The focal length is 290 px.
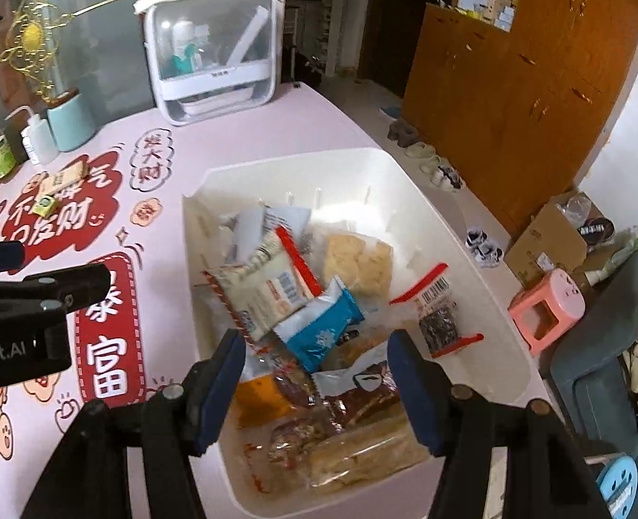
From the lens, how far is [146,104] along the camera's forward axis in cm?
58.9

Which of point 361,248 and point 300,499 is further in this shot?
point 361,248

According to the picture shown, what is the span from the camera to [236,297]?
0.20m

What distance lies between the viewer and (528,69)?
954mm

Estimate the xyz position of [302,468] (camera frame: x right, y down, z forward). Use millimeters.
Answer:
(-12, 159, 179)

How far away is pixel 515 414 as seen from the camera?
61mm

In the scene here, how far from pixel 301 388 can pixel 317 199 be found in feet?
0.77

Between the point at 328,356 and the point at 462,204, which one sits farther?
the point at 462,204

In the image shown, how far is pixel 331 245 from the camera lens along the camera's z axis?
0.28m

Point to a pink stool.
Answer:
(547, 307)

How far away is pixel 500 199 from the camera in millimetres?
1490

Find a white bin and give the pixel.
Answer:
[410, 179]

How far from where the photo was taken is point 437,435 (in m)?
0.06

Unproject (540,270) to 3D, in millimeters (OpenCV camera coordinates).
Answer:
(1118, 55, 1147)

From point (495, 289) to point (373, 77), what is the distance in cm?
263.9

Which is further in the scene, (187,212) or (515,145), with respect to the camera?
(515,145)

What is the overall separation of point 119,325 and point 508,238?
1.83m

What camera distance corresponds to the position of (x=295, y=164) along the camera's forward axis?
0.32 m

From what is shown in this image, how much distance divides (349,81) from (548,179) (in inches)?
90.86
